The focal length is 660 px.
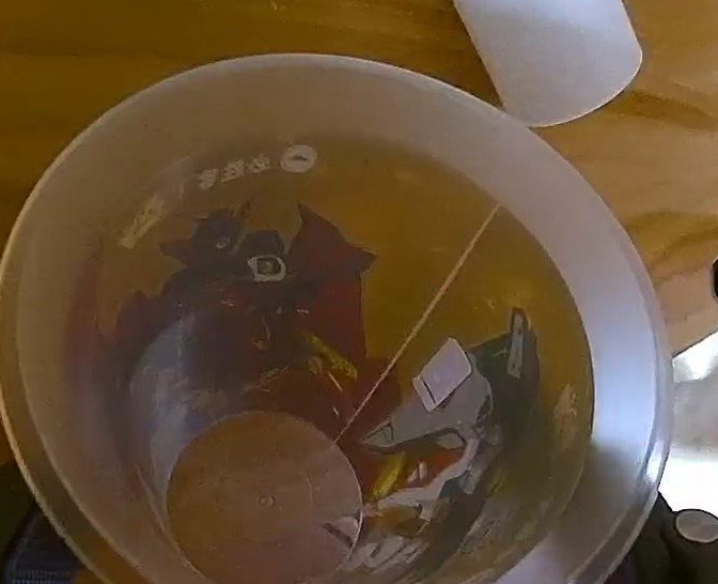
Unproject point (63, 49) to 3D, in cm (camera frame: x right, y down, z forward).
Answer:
(-7.3, -5.9, 14.2)

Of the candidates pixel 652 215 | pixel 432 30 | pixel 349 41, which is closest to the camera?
pixel 349 41

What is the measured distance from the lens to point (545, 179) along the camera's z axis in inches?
3.84

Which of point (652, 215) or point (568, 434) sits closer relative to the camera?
point (568, 434)

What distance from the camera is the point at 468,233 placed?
10.4 cm

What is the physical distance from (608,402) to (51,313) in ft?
0.259

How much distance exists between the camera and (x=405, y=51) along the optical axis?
0.218 metres

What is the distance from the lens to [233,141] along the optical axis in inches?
3.67

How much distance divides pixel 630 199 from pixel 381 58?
0.204 meters

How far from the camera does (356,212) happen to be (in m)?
0.105

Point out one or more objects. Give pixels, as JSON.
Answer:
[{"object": "clear printed plastic cup", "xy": [333, 366]}]

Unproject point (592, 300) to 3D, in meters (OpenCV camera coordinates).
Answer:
(0.035, 0.002, 0.095)

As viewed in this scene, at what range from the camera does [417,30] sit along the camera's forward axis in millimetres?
221

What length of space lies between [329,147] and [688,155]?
404 millimetres

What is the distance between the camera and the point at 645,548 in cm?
7.7

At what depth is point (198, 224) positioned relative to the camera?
0.099 meters

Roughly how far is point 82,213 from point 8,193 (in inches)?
2.77

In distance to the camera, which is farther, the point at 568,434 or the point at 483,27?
the point at 483,27
